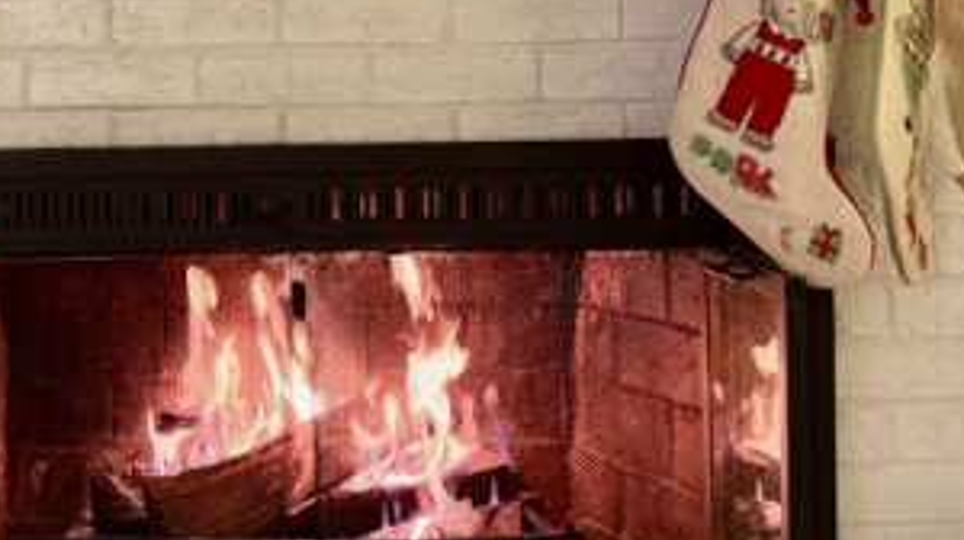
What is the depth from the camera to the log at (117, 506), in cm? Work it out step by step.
Edges: (109, 469), (109, 535)
Real span parallel to the image plane ≈ 9.4 cm
Span in the image = 535 − 469 = 66 px
Focal length ≈ 1400 px
Depth = focal length × real span ÷ span in the image = 1400 × 9.4 ÷ 66 = 199.4 cm
